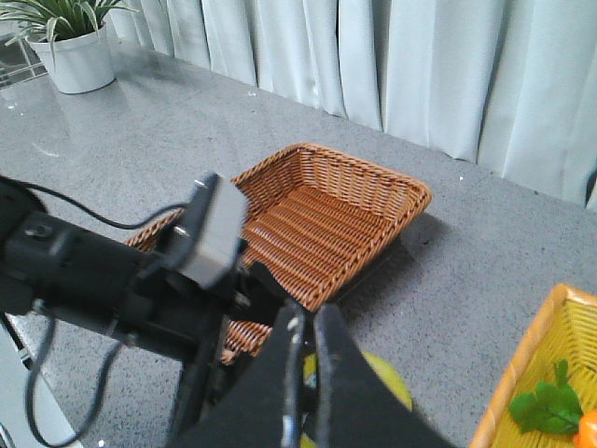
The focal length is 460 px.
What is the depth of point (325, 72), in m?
0.836
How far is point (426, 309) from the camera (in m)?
0.502
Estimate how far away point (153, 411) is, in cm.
43.9
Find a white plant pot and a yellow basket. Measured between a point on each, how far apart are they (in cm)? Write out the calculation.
White plant pot: pixel (84, 69), depth ≈ 108.3 cm
Yellow basket: pixel (562, 331), depth ≈ 41.3 cm
Difference across the image ≈ 86.8 cm
Depth difference = 108.3 − 41.3 = 67.0 cm
Straight-line distance = √(difference across the image² + depth difference²) = √(86.8² + 67.0²) = 109.7 cm
